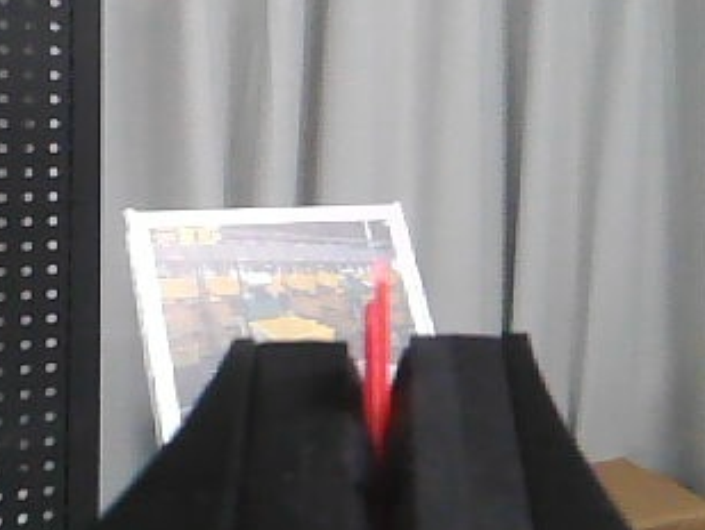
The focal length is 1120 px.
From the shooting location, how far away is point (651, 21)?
5.910 ft

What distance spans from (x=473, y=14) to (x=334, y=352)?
5.295 feet

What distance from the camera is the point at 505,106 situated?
1.767 meters

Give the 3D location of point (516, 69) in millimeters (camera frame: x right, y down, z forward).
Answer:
(261, -308, 1759)

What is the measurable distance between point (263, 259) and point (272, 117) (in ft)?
1.609

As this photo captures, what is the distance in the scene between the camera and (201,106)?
56.47 inches

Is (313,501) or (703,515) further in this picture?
(703,515)

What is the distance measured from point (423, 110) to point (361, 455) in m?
1.613

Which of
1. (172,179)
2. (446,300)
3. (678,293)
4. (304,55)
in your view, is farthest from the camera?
(678,293)

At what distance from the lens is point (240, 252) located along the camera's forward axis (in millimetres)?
1055

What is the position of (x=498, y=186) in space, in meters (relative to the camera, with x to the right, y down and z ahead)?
(0.229, -0.123, 1.760)

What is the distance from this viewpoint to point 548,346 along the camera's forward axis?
1.844 metres

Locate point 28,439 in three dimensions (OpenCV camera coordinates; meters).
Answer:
(-0.212, 0.113, 0.768)

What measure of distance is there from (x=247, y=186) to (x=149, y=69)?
216mm

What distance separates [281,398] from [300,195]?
152.9cm

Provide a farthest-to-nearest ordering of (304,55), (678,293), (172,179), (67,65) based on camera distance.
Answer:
(678,293)
(304,55)
(172,179)
(67,65)

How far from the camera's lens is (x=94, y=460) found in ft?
2.578

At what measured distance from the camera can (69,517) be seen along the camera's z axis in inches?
30.92

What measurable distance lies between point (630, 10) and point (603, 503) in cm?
177.2

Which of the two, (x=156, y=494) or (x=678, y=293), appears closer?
(x=156, y=494)

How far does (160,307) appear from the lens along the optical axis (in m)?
0.992

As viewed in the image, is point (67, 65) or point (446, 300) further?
point (446, 300)

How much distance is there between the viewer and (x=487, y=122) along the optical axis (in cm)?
172.6
